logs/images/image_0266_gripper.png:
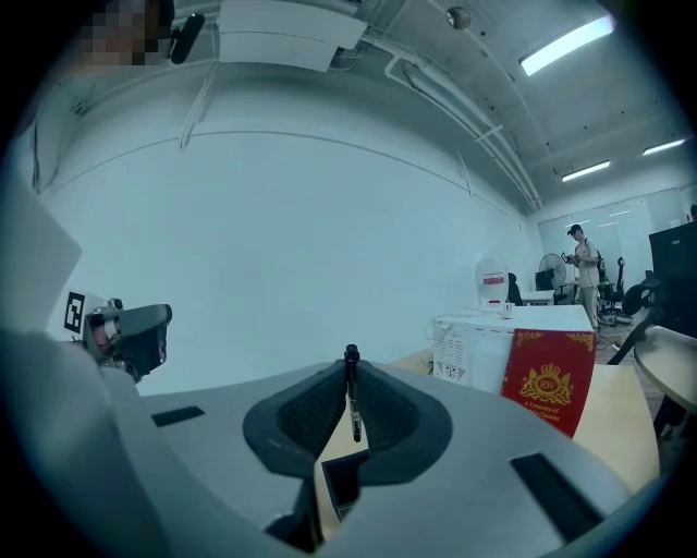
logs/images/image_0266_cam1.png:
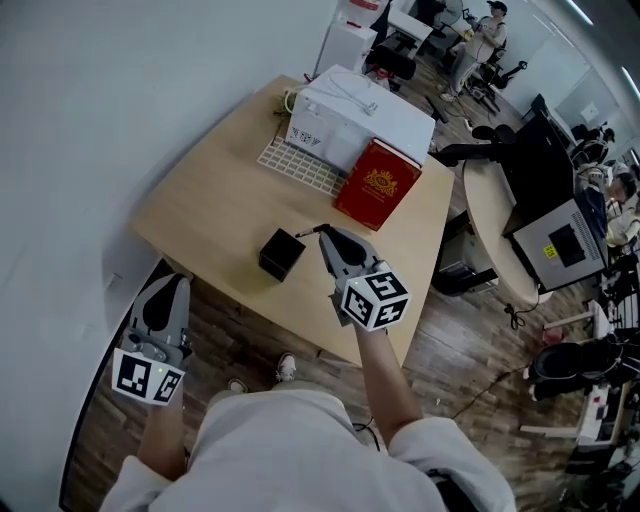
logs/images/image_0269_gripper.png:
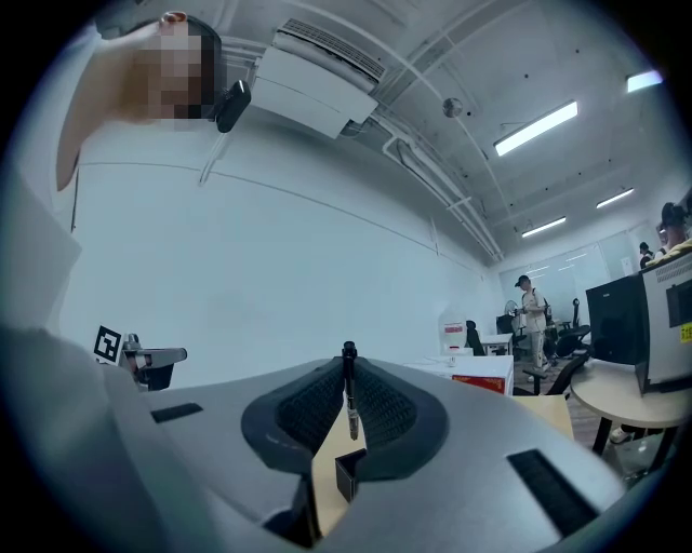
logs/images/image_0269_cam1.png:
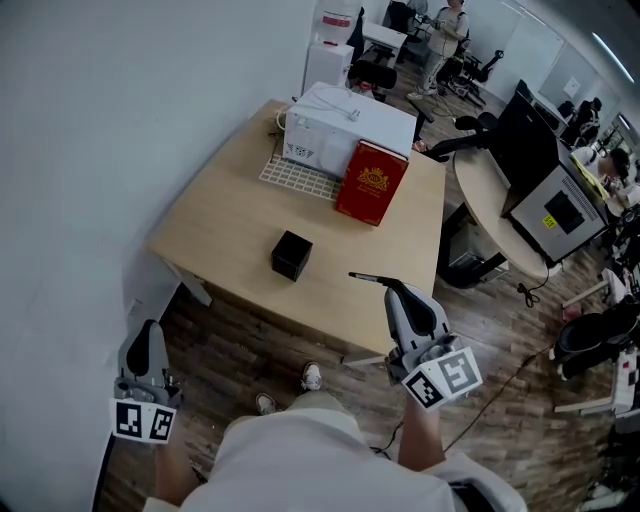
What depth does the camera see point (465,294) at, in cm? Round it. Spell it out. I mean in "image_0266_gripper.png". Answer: One hundred thirty-one centimetres.
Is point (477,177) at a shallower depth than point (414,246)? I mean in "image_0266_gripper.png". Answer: No.
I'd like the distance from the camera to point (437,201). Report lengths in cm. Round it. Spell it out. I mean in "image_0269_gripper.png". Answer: Two hundred seventy-six centimetres.
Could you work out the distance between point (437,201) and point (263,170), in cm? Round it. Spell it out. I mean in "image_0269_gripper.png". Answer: Three hundred two centimetres.
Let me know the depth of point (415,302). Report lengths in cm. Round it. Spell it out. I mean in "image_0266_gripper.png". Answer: One hundred six centimetres.
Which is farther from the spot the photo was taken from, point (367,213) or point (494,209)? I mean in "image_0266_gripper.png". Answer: Point (494,209).
